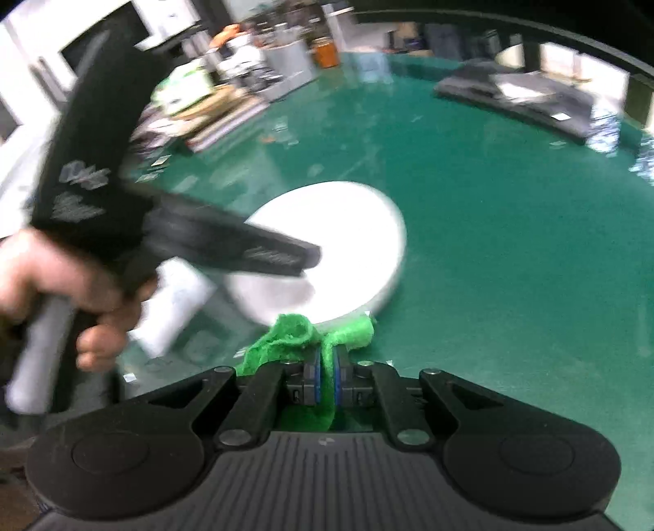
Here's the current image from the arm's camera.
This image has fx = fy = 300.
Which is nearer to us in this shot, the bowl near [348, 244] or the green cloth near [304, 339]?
green cloth
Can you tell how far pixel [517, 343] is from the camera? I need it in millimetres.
162
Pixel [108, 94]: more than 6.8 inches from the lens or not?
No
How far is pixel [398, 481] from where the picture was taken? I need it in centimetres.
4.2
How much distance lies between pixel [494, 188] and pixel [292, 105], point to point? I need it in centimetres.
36.3
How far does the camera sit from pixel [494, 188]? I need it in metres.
0.235
